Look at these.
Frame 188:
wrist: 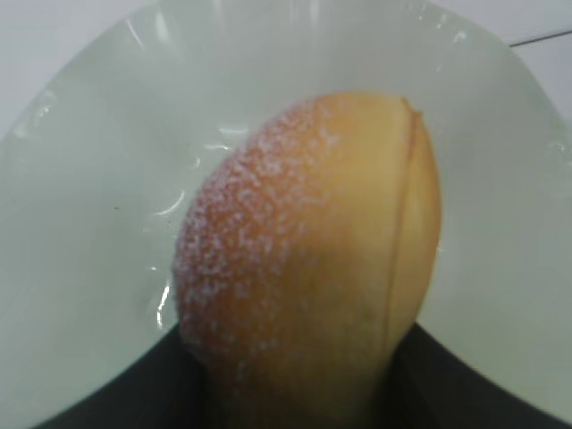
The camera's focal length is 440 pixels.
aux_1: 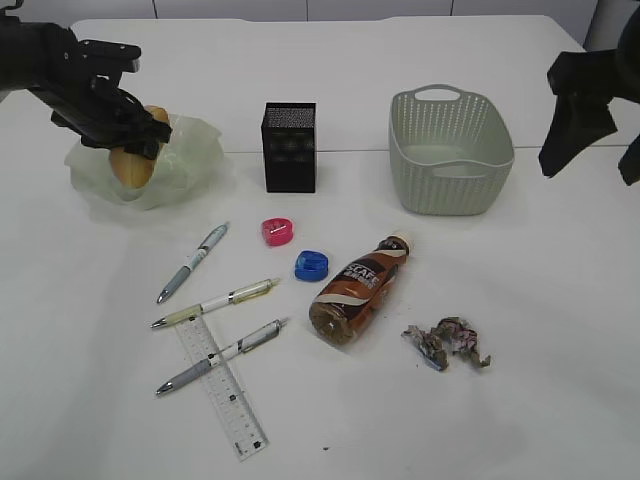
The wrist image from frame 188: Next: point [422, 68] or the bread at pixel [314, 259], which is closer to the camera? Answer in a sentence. Depth-wise, of point [422, 68] and the bread at pixel [314, 259], the nearer is the bread at pixel [314, 259].
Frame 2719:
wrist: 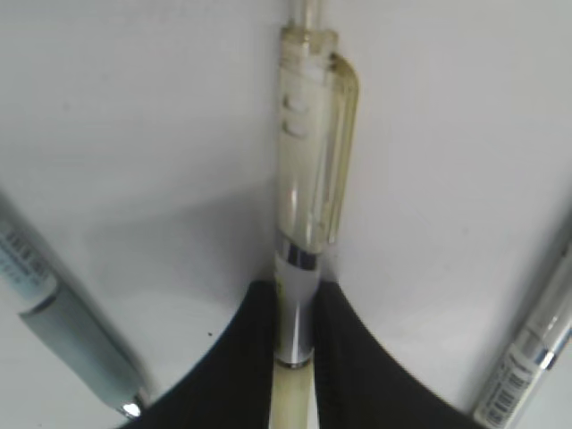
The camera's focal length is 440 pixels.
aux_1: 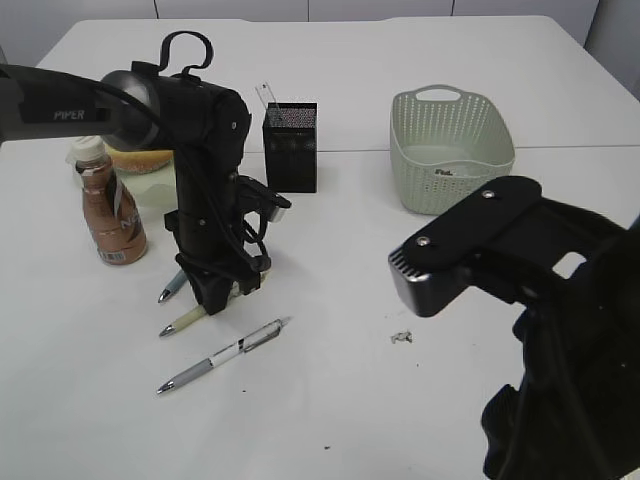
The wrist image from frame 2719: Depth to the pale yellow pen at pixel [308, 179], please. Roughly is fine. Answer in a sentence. The pale yellow pen at pixel [308, 179] lies at roughly 97 mm from the camera.
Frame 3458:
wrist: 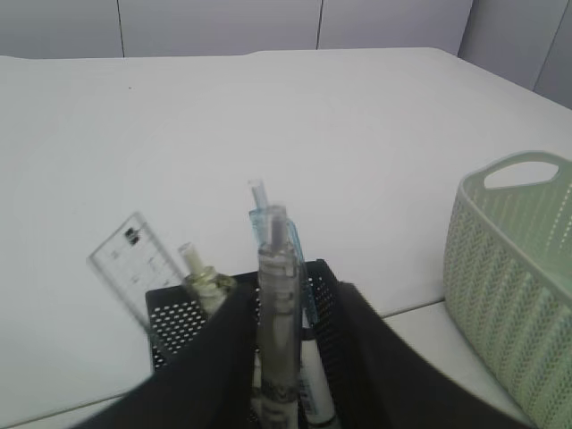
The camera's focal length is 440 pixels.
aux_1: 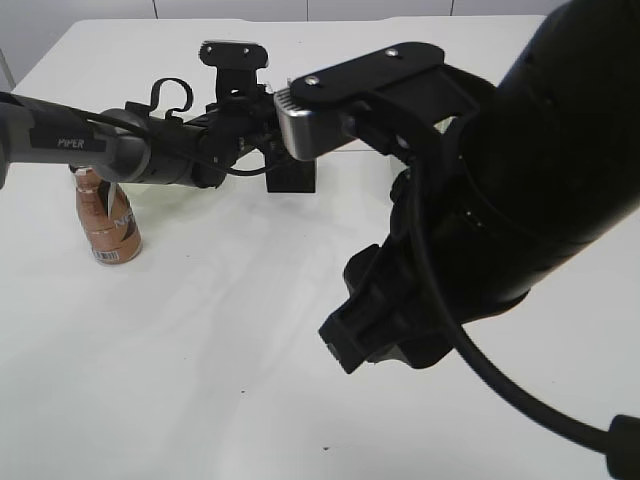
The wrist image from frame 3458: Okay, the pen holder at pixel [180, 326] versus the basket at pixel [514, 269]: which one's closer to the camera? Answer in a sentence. Comparing how far the pen holder at pixel [180, 326] and the basket at pixel [514, 269] are from the camera, the nearer is the pen holder.
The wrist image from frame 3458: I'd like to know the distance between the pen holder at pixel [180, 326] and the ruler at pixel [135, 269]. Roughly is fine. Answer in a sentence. The distance separating the pen holder at pixel [180, 326] and the ruler at pixel [135, 269] is roughly 31 mm.
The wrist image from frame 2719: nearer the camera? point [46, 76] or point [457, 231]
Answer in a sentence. Of point [46, 76] and point [457, 231], the shallower in depth is point [46, 76].
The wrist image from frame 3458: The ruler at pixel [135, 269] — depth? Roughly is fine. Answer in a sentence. From the lens, the ruler at pixel [135, 269] is about 135 mm away.
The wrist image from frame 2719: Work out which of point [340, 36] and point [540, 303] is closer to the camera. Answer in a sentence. Of point [340, 36] and point [540, 303], the one in front from the camera's view is point [340, 36].
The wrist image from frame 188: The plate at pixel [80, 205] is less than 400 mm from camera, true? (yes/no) yes
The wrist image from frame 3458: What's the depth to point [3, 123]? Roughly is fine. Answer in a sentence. Along the camera's viewing axis, point [3, 123] is 470 mm out.
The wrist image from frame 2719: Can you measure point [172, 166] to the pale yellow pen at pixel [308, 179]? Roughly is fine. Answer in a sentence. The direct distance between point [172, 166] and the pale yellow pen at pixel [308, 179] works out to 31 mm.
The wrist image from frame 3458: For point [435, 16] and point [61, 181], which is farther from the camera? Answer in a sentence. Between point [435, 16] and point [61, 181], the more distant from the lens is point [435, 16].
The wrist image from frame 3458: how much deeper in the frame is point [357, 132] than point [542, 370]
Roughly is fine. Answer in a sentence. The depth gap between point [542, 370] and the farther point [357, 132] is 316 mm.
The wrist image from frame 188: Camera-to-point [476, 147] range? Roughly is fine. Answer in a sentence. The distance from the camera to point [476, 147] is 168 mm.
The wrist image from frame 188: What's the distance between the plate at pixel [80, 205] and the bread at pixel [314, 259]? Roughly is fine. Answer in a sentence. From the plate at pixel [80, 205] to the bread at pixel [314, 259] it is 123 mm.
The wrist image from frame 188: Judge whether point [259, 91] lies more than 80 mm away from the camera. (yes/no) yes
